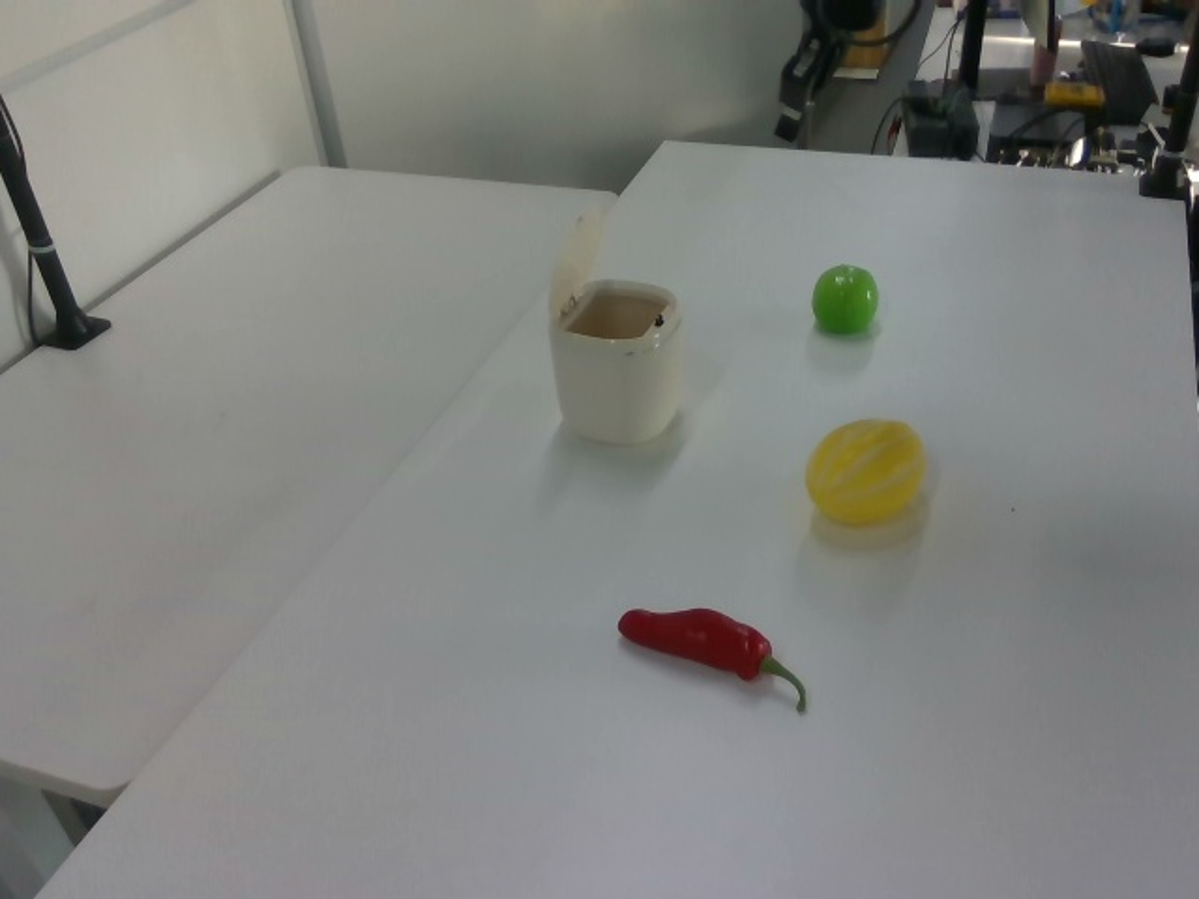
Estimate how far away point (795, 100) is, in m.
1.055
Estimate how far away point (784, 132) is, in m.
1.099
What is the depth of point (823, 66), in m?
1.039
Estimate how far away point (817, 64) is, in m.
1.024
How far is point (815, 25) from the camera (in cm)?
99.9
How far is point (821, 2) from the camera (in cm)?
98.6
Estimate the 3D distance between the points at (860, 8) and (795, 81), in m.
0.080
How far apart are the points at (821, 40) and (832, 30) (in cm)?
1.3
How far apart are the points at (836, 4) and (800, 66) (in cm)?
5.8
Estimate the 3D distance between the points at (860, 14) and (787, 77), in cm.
8.0
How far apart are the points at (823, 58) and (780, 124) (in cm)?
8.7
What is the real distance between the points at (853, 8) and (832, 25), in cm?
2.2
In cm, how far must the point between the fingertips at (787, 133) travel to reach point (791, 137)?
1.0
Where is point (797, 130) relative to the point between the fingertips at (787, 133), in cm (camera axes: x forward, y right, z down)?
-1.5, 0.6, 0.1
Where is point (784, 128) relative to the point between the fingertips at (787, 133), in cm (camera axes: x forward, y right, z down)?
-1.7, -0.6, -0.1
